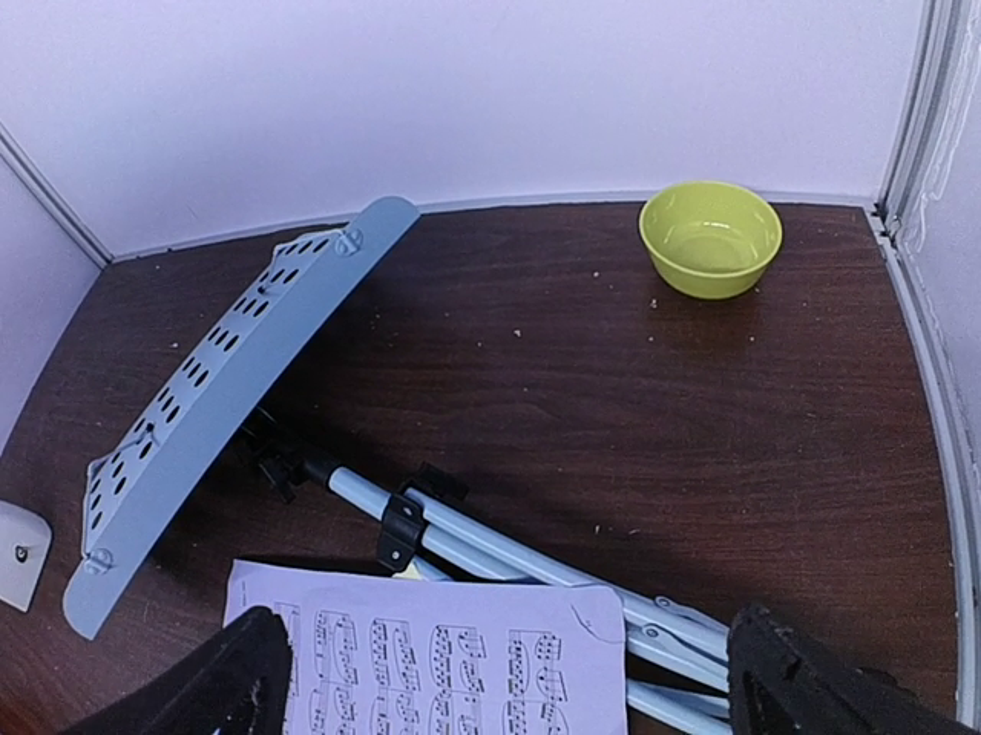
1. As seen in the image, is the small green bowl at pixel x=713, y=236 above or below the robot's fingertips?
above
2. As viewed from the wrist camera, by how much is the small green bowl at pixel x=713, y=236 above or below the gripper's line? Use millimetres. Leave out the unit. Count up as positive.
23
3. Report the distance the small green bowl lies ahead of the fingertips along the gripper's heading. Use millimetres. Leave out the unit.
353
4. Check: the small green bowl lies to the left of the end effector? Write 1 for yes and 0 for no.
0
